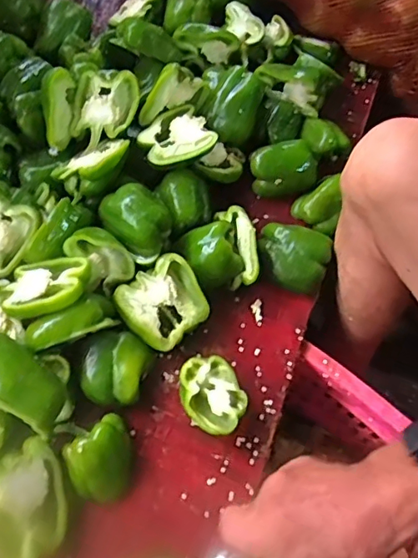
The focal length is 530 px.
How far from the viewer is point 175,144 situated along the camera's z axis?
579 millimetres

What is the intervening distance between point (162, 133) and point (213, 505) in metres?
0.388

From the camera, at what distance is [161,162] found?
0.563 m

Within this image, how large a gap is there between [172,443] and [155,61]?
0.450 metres

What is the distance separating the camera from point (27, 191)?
1.927 feet

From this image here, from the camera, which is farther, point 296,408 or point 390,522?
point 296,408

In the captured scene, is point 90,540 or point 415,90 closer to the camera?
point 90,540

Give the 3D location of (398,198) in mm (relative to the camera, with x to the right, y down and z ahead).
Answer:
(151, -65, 411)

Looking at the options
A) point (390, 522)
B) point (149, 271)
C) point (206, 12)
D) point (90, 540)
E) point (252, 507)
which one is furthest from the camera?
point (206, 12)

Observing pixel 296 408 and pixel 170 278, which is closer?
pixel 170 278

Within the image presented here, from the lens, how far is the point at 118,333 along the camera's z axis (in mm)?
534

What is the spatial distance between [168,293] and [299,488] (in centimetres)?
22.0

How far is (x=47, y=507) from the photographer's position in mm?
472

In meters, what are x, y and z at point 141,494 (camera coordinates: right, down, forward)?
(-0.061, 0.191, 0.509)

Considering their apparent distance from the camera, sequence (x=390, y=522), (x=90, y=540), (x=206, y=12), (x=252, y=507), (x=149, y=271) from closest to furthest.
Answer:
(x=390, y=522), (x=252, y=507), (x=90, y=540), (x=149, y=271), (x=206, y=12)

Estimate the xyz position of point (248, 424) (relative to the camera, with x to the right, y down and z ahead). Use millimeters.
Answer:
(38, 137, 528)

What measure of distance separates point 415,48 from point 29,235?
0.530 m

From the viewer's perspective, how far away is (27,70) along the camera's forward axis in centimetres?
61.4

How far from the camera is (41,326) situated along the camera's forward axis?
0.506 m

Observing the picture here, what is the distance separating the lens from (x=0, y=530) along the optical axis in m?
0.451

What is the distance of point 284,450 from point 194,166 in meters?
0.381

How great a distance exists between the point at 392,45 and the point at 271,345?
1.391 ft

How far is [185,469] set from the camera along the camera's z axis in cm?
51.8
